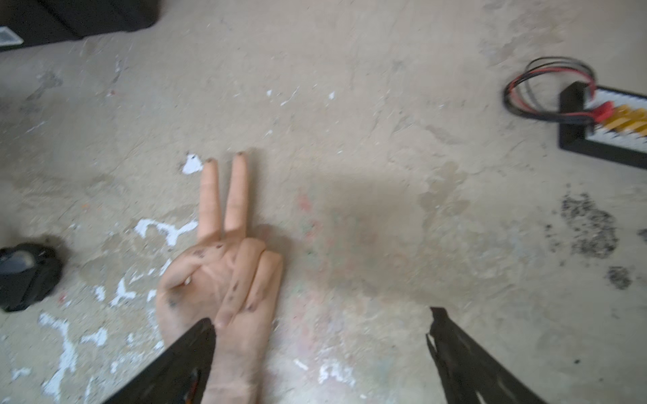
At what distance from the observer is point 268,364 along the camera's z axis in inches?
7.45

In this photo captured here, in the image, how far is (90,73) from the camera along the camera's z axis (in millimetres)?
276

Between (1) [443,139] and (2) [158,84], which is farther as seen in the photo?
(2) [158,84]

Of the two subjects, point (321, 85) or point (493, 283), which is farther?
point (321, 85)

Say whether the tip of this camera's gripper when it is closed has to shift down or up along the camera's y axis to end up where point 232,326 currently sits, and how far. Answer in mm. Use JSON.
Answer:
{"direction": "down", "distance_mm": 35}

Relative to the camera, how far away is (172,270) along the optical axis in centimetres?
16.3

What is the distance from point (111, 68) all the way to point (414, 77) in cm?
36.7

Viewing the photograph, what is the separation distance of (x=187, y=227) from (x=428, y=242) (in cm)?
23.2

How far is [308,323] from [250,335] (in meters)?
0.050

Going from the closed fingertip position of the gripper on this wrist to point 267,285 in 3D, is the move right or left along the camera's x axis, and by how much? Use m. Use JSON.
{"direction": "left", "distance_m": 0.044}

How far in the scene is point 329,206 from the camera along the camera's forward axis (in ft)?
0.733

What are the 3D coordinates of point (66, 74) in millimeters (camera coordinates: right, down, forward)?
(-313, -145, 277)

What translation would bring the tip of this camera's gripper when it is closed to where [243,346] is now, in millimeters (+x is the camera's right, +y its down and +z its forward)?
(-58, 49, 72)

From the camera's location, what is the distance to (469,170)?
0.229m

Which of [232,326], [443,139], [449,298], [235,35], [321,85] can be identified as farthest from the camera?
[235,35]

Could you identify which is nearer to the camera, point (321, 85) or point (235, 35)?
point (321, 85)

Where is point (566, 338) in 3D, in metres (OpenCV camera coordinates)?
(0.203, 0.106, 0.187)

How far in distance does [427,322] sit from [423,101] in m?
0.210

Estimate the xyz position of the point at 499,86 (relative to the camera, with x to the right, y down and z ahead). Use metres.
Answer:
(0.199, -0.121, 0.255)

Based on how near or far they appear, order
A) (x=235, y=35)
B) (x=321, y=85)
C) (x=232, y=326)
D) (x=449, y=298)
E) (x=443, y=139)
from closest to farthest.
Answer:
(x=232, y=326) → (x=449, y=298) → (x=443, y=139) → (x=321, y=85) → (x=235, y=35)

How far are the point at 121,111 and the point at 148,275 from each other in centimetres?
18.2

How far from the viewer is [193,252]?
0.543ft

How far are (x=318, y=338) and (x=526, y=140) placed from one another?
0.907 feet

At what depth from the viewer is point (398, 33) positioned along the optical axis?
0.916 ft

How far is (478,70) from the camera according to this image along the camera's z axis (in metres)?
0.261

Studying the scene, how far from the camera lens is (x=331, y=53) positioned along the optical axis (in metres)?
0.274

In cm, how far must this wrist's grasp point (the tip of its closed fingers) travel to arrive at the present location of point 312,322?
11.2
